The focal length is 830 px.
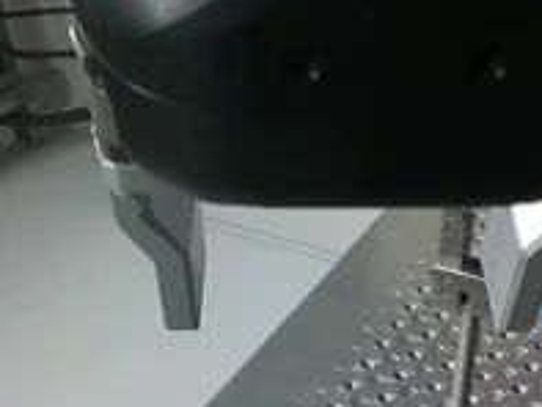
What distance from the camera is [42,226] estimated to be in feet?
6.43

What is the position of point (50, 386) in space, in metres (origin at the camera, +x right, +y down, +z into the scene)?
(-0.398, 0.331, 1.504)

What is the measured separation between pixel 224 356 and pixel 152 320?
0.616ft

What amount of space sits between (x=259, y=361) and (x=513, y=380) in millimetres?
141

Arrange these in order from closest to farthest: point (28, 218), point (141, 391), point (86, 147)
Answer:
point (141, 391) < point (28, 218) < point (86, 147)

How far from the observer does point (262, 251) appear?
1826 millimetres

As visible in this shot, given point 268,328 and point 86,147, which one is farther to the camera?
point 86,147

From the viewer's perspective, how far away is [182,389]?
1477 mm

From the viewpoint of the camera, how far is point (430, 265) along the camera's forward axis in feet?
1.81

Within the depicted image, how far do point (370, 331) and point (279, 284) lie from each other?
1.23 metres

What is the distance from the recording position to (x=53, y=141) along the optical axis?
2344mm

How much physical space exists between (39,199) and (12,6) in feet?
1.62

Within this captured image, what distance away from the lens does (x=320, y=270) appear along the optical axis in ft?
5.78

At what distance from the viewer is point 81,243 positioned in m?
1.89

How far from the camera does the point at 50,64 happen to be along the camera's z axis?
7.288ft

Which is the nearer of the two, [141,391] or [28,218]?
[141,391]

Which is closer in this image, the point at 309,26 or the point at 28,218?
the point at 309,26

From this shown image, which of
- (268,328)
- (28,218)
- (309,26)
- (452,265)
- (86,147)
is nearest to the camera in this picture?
(309,26)

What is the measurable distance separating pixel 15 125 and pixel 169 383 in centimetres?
103.2

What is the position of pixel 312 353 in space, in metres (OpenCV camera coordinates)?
(0.024, 0.087, 0.479)

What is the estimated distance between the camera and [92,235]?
191.8cm

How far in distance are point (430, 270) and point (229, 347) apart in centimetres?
105.3

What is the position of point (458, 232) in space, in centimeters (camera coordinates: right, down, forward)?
(7.3, 1.1, 32.6)
